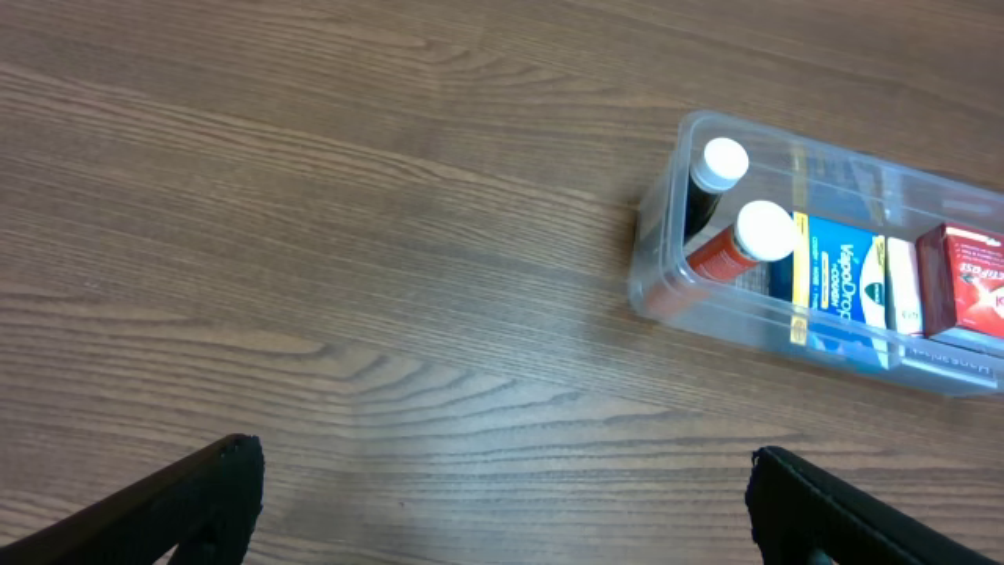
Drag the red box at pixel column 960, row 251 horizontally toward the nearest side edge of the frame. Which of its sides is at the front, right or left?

right

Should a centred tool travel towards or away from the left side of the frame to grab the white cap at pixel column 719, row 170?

away from

